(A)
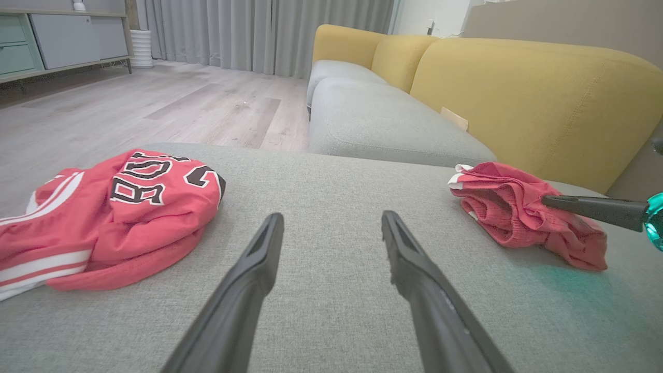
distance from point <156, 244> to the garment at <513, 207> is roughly 36.8 cm
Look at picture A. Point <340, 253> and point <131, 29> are 349.7 cm apart.
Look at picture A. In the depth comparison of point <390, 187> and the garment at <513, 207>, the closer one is the garment at <513, 207>.
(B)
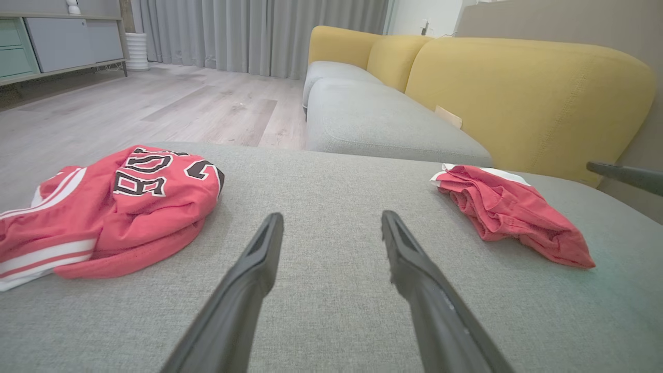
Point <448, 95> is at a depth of 114.8 cm.
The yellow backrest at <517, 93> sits 76.7 cm from the camera.
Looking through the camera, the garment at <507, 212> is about 28.0 cm away.
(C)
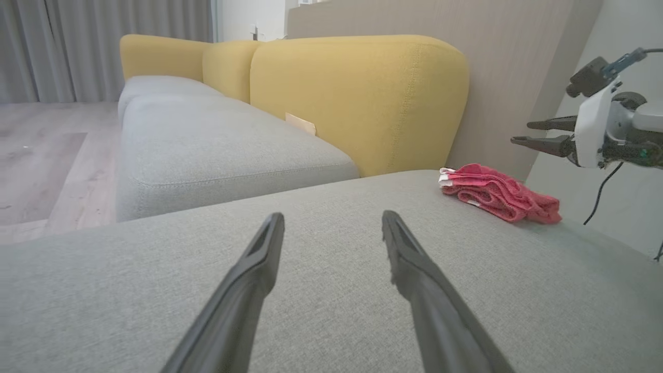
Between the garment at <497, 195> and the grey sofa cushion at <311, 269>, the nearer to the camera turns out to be the grey sofa cushion.
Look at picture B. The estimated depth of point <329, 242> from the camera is 26.9 cm.
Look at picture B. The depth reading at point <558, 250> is 28.1 cm.
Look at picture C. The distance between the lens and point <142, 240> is 24.5 cm.
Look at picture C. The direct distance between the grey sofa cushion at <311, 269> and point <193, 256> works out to 10.8 cm.
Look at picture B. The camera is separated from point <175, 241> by 22.8 cm.
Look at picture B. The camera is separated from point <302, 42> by 337.5 cm.
